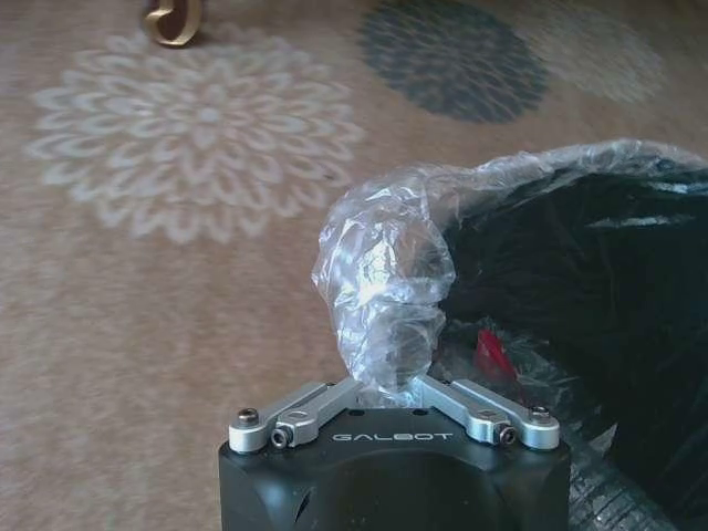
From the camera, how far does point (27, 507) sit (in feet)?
1.21

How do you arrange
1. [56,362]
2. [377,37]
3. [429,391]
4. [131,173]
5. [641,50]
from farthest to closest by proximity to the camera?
1. [641,50]
2. [377,37]
3. [131,173]
4. [56,362]
5. [429,391]

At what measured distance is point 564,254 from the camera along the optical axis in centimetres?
23.0

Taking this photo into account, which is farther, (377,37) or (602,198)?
(377,37)

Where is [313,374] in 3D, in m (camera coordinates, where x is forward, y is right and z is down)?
(0.472, -0.046, 0.112)

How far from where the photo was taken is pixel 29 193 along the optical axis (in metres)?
0.51

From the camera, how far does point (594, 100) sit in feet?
2.69

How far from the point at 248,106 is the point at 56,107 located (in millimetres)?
252

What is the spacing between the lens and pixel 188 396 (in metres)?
0.44

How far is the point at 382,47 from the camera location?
77.8 cm

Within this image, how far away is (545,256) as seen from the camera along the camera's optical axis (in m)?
0.23

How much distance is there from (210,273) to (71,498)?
0.812 ft

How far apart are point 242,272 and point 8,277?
0.24m

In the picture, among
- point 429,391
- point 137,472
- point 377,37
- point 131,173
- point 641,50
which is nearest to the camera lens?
point 429,391

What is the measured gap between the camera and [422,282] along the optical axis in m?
0.16

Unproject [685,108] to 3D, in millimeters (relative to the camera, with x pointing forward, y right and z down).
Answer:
(861, 656, -324)

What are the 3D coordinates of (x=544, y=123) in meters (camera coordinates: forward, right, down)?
(0.757, 0.330, -0.259)

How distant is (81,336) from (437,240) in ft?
1.41

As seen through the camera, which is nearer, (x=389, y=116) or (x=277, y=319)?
(x=277, y=319)

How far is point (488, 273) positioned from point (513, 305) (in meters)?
0.04

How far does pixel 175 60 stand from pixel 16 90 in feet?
0.70

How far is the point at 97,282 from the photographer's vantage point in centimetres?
47.6

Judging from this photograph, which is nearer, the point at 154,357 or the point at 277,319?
the point at 154,357
